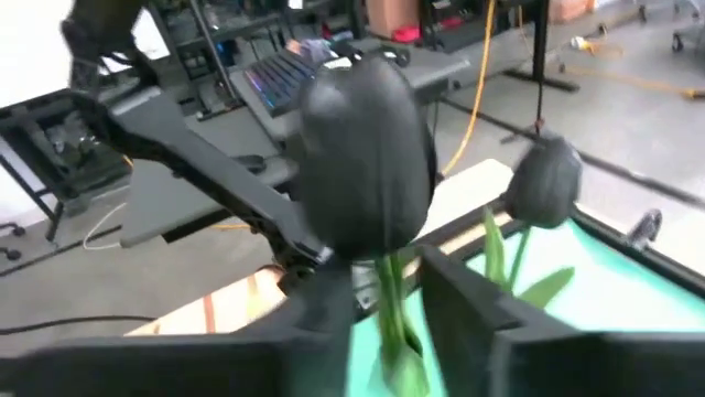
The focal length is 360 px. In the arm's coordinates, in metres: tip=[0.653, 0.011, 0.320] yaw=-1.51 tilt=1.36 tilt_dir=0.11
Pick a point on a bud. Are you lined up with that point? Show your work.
Bud: pixel (542, 193)
Going straight down, the gripper lands at: (393, 258)
Error right in the picture ≈ 0.066 m
Error up in the picture ≈ 0.054 m
Picture right, in the arm's axes = (cos(yaw), sin(yaw)) = (cos(-1.51), sin(-1.51)) = (0.061, -0.998)
Picture up, in the arm's axes = (-sin(yaw), cos(yaw)) = (0.998, 0.061)
Move = error right × picture right + error up × picture up = 0.066 × (0.061, -0.998) + 0.054 × (0.998, 0.061) = (0.058, -0.063) m
New position = tip + move = (0.653, 0.011) + (0.058, -0.063) = (0.711, -0.052) m
Distance to move = √(0.058² + (-0.063)²) = 0.086 m
Lined up (within 0.02 m)? 0.086 ≥ 0.02, so no
